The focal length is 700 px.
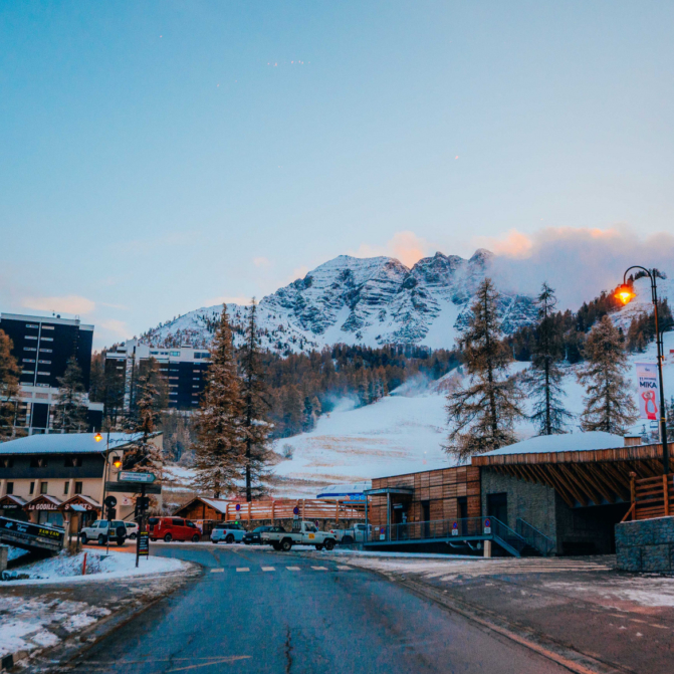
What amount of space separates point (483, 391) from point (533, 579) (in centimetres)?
3215

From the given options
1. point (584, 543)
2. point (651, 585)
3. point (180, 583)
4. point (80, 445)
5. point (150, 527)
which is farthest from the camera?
point (80, 445)

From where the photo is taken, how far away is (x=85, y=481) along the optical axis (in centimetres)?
6867

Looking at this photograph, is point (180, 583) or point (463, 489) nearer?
point (180, 583)

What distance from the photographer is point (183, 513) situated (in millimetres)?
63238

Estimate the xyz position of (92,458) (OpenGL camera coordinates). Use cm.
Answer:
(-2415, -1205, -6866)

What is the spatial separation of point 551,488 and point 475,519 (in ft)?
16.1

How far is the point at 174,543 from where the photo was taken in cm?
4749

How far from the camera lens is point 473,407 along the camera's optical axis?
5172 centimetres

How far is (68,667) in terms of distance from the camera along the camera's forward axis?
30.3 ft

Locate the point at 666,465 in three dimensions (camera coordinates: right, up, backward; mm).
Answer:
(11178, -4378, -24104)

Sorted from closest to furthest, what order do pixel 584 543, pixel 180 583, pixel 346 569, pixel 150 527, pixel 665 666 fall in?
pixel 665 666
pixel 180 583
pixel 346 569
pixel 584 543
pixel 150 527

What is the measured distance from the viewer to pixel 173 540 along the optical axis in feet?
172

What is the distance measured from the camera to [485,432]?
5100 cm

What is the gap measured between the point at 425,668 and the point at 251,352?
2356 inches

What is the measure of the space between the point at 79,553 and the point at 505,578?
93.6 ft

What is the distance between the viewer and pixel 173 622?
1294cm

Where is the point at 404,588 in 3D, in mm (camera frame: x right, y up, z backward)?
(1757, -6578, -18344)

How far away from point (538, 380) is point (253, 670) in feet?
166

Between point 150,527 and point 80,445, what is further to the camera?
point 80,445

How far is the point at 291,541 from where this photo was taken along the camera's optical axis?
130ft

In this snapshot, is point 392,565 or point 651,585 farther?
point 392,565

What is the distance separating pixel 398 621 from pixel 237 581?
9.51 meters
